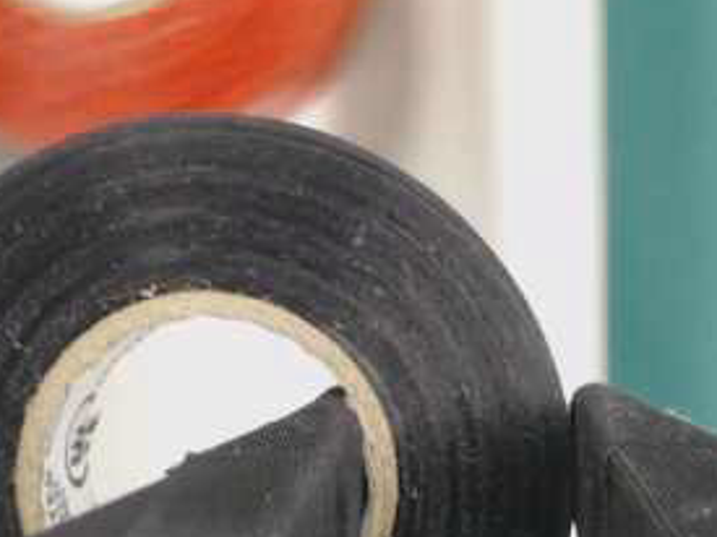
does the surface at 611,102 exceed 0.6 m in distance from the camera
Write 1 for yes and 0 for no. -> 0
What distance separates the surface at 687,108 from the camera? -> The surface at 687,108 sits about 23.5 cm away.
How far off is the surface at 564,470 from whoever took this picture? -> The surface at 564,470 sits about 14.9 cm away.
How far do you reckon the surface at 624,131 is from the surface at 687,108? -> About 0.9 cm, straight-line.
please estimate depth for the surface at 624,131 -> Its depth is about 23.7 cm.
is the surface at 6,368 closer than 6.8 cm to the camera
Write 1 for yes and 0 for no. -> 0
